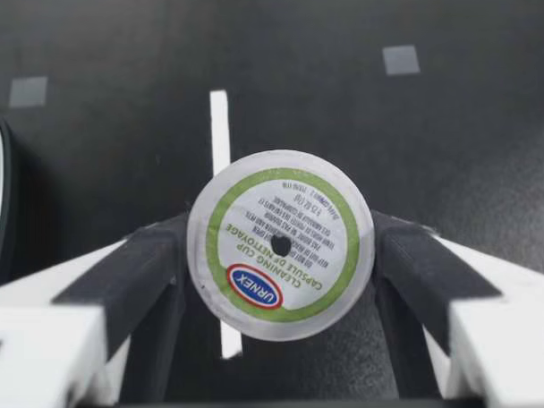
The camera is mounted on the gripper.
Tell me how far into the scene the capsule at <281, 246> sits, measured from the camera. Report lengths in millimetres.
114mm
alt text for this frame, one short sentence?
A gripper's two fingers on either side of a round pod with a printed lid on a dark surface.
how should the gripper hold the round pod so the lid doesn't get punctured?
Gently by the sides, without pressing the lid
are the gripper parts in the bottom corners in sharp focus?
No, they're blurry
